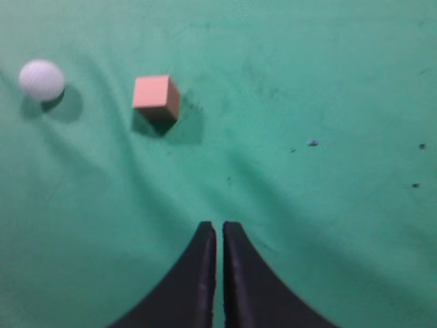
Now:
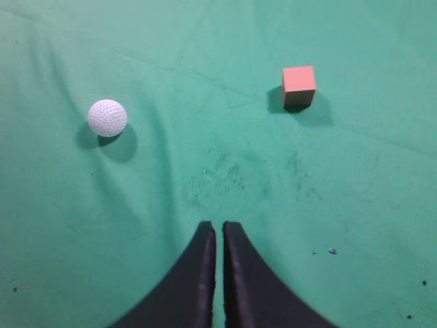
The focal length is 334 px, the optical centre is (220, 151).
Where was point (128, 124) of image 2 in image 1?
[69, 83]
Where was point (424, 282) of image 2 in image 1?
[422, 145]
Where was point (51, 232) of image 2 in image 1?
[14, 210]
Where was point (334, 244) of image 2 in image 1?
[312, 136]
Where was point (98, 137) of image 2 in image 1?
[41, 103]
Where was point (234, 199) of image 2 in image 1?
[195, 123]
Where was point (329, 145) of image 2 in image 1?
[284, 38]
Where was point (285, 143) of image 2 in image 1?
[237, 51]
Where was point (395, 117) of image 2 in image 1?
out of view
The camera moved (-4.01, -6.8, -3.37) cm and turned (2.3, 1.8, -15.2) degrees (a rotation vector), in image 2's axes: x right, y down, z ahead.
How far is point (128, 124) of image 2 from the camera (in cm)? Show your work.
In image 1: (69, 83)
Lens distortion: small
Corrected for the turn = (69, 83) rotated by (-2.3, -1.8, 15.2) degrees = (79, 57)
Disparity in y = 57 - 124 = -67 px
Pixels from centre = 57 - 151 = -94 px
Depth = (focal length * move down - pixels from centre * move ahead) / disparity = (334 * (-6.8) - (-94) * (-3.37)) / (-67) = (-2271.2 - 316.78) / (-67) = -2587.98 / (-67) = 38.6 cm
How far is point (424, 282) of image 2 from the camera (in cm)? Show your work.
In image 1: (422, 145)
Lens distortion: small
Corrected for the turn = (422, 145) rotated by (-2.3, -1.8, 15.2) degrees = (402, 209)
Disparity in y = 209 - 282 = -73 px
Pixels from centre = 209 - 151 = 58 px
Depth = (focal length * move down - pixels from centre * move ahead) / disparity = (334 * (-6.8) - 58 * (-3.37)) / (-73) = (-2271.2 - (-195.46)) / (-73) = -2075.74 / (-73) = 28.4 cm
